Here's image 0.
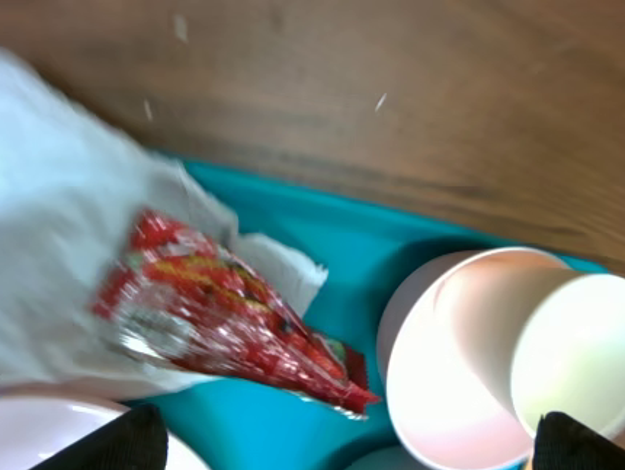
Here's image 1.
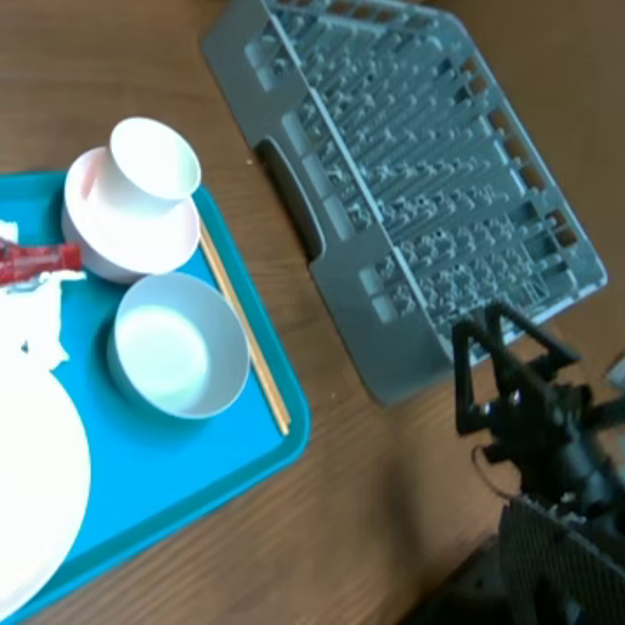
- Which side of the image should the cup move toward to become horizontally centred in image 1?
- Right.
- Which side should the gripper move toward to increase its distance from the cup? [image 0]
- Left.
